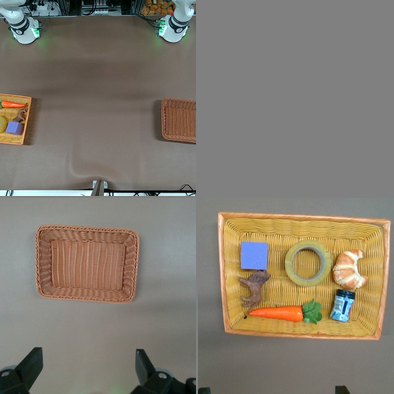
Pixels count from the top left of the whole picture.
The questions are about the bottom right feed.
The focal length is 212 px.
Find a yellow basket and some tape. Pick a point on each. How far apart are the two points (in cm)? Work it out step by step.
Yellow basket: pixel (303, 216), depth ≈ 46.6 cm
Tape: pixel (289, 263), depth ≈ 50.6 cm
Gap in the image plane ≈ 9.9 cm
Depth gap = 50.6 − 46.6 = 4.0 cm
Total distance = √(gap in the image plane² + depth gap²) = √(9.9² + 4.0²) = 10.7 cm
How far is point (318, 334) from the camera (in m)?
0.532
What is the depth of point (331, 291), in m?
0.565
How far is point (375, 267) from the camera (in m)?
0.520
